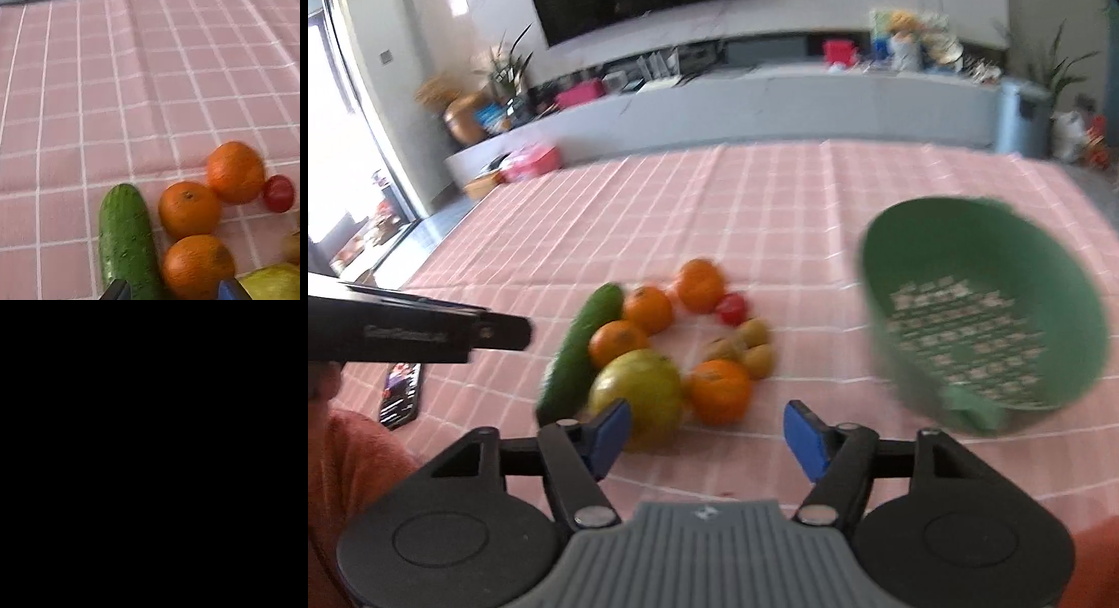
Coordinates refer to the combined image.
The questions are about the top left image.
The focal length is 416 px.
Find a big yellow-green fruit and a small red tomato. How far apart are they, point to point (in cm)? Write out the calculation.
Big yellow-green fruit: at (286, 289), depth ~ 21.2 cm
Small red tomato: at (279, 193), depth ~ 30.8 cm
Gap in the image plane ~ 5.4 cm
Depth gap = 30.8 - 21.2 = 9.6 cm
Distance = sqrt(gap in the image plane**2 + depth gap**2) = sqrt(5.4**2 + 9.6**2) = 11.0 cm
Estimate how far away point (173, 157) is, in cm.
34.8
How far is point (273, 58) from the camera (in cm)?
45.2
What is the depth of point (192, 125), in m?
0.376
